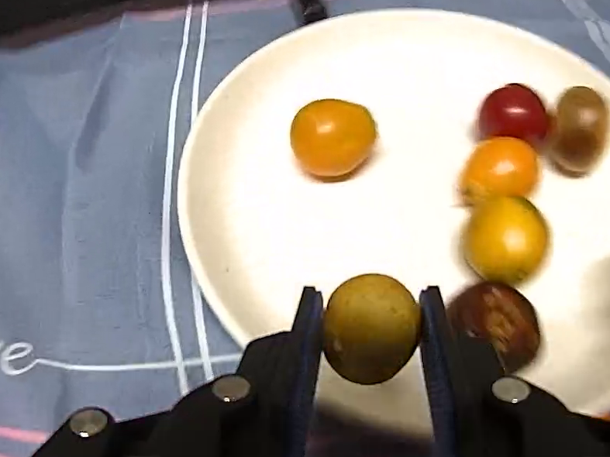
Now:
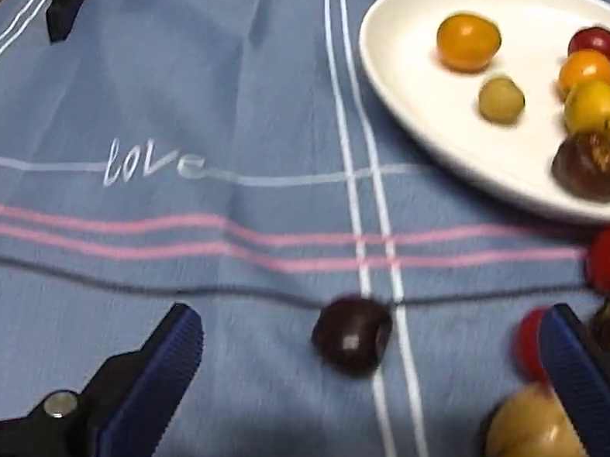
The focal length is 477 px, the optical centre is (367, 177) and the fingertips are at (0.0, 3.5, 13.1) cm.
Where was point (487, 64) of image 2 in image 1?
[363, 161]
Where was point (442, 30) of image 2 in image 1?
[296, 128]
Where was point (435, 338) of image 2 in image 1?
out of view
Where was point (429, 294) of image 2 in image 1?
out of view
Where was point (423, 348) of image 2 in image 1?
out of view
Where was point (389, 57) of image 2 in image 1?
[216, 185]
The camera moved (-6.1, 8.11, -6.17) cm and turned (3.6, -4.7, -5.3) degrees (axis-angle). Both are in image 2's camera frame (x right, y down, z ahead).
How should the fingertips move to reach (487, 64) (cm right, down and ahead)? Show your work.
In image 1: (363, 161)
Lens distortion: small
Without the rotation = (363, 161) rotated by (-3.6, 4.7, 5.3) degrees = (402, 192)
Parallax in y = 192 - 64 = 128 px
Pixels from centre = 192 - 177 = 15 px
Depth = (focal length * move down - pixels from centre * move ahead) / parallax = (477 * 8.11 - 15 * (-6.17)) / 128 = (3868.47 - (-92.55)) / 128 = 3961.02 / 128 = 30.9 cm
Right of the camera ~ 8.1 cm
Down from the camera ~ -7.6 cm
Offset = (right, down, depth) - fingertips = (8.1, -7.6, 30.9) - (0.0, 3.5, 13.1) = (8.1, -11.1, 17.8) cm
Between the fingers? no
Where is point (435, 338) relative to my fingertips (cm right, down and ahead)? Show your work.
In image 1: out of view, so can't triangulate
Depth ~ 18.5 cm
Right of the camera ~ 2.8 cm
Down from the camera ~ 6.6 cm
Offset = (right, down, depth) - fingertips = (2.8, 6.6, 18.5) - (0.0, 3.5, 13.1) = (2.8, 3.1, 5.4) cm
Between the fingers? no
